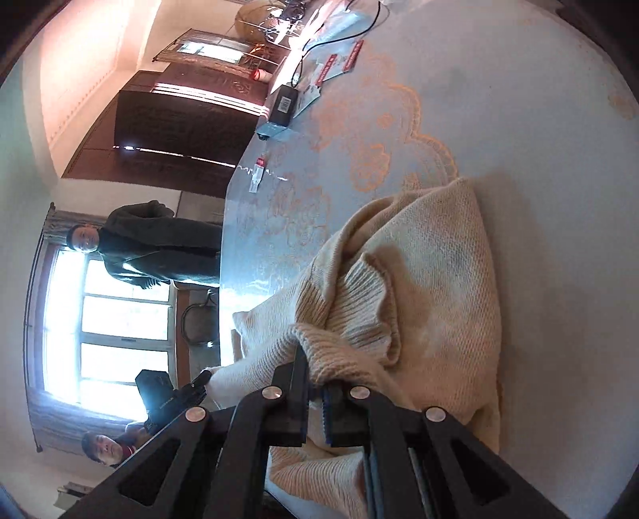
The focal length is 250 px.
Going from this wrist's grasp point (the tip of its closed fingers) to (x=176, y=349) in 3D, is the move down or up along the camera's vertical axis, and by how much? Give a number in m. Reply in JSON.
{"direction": "down", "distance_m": 0.710}

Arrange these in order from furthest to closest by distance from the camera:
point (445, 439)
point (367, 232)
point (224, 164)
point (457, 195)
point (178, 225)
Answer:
point (224, 164)
point (178, 225)
point (367, 232)
point (457, 195)
point (445, 439)

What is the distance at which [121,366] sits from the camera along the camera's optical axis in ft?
6.21

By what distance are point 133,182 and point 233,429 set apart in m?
3.52

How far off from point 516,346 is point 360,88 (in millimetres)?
311

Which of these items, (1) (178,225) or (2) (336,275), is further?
(1) (178,225)

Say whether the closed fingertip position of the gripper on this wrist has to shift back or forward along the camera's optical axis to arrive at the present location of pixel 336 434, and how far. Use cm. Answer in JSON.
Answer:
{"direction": "back", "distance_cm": 6.1}

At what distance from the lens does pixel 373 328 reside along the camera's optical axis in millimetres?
167

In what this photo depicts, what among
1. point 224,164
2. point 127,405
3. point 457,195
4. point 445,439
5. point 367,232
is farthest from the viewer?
point 224,164

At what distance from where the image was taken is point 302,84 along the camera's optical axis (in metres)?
0.38

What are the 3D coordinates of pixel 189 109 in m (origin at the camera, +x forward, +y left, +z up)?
(2.243, 1.562, 2.142)

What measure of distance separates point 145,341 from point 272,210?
2593 millimetres

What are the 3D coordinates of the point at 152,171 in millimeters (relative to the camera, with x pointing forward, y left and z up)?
(2545, 2176, 1453)

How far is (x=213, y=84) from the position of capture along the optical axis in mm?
3253

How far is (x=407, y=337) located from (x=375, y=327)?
0.96 inches

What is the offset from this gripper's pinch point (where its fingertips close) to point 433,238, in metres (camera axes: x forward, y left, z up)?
(0.008, -0.072, 0.061)

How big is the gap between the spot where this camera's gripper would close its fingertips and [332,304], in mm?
83

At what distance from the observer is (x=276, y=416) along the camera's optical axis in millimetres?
74

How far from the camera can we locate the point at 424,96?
158mm

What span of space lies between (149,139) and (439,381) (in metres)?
3.84

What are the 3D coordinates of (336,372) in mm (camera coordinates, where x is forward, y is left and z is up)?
(93, -9, -37)

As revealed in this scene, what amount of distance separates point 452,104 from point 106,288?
10.150 feet

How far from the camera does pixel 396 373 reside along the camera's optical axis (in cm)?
15.0

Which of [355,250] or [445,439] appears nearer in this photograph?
[445,439]

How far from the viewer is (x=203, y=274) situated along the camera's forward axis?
1411 millimetres

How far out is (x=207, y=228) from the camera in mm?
1389
